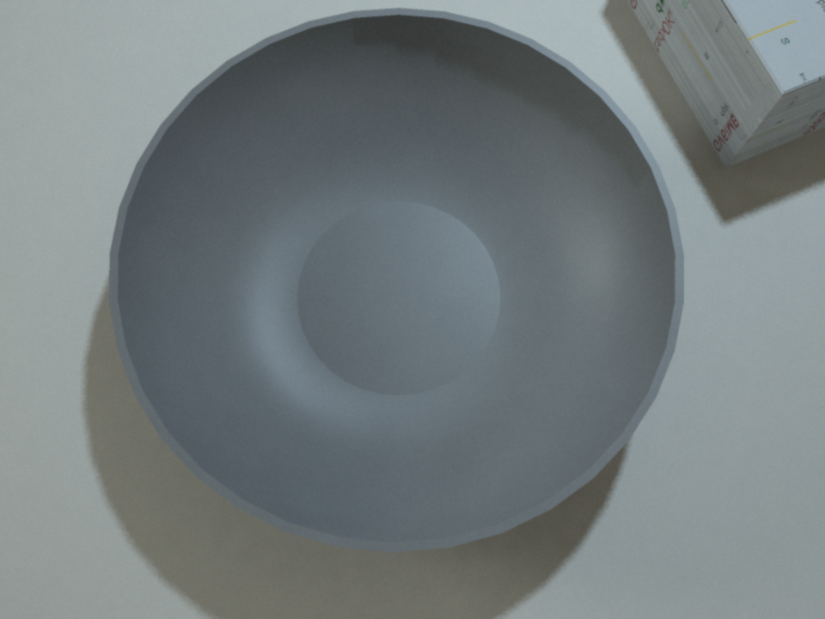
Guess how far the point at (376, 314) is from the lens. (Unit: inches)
approx. 13.4 inches
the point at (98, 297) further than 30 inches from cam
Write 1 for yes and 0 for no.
0
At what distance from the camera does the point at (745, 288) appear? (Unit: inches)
approx. 13.7 inches
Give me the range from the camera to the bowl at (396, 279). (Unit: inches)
approx. 13.6 inches
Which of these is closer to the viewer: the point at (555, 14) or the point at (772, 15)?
the point at (772, 15)
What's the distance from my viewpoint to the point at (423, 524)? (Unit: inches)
approx. 11.3 inches
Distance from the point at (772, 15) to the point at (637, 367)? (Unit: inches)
approx. 5.4 inches
